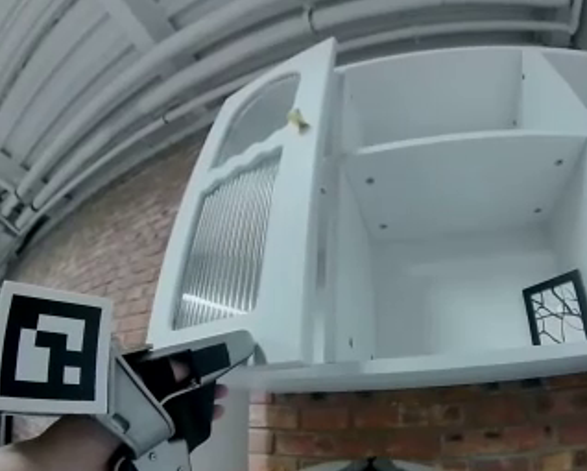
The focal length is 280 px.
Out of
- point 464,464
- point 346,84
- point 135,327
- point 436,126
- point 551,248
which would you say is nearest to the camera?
point 464,464

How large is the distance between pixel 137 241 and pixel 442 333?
1233mm

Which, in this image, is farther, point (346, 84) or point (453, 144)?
point (346, 84)

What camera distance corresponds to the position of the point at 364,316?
0.421 meters

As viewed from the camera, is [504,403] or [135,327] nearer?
[504,403]

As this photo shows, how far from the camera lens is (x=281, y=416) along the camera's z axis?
53.8 cm

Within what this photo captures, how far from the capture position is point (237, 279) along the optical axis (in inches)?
14.17

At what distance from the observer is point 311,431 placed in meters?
0.491

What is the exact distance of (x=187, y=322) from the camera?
1.231 ft

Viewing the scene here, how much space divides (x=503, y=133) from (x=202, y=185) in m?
0.493

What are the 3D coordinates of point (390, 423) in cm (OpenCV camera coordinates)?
(17.1, 35.6, 42.6)

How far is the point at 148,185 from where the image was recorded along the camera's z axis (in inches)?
57.62

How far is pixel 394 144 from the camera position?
405 millimetres

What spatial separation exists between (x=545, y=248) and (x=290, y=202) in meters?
0.502

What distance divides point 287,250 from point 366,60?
123.9 cm

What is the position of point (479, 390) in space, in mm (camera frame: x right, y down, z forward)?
(337, 278, 381)

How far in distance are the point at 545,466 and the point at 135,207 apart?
5.769 feet

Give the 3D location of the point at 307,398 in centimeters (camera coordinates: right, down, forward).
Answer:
(1.5, 34.3, 53.5)

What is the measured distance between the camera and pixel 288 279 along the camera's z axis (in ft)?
0.905

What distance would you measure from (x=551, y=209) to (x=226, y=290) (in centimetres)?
58.8

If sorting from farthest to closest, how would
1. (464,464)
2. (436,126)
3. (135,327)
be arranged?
(135,327) > (436,126) > (464,464)

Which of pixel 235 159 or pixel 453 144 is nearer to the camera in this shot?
pixel 453 144

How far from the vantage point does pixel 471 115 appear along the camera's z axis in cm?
60.8
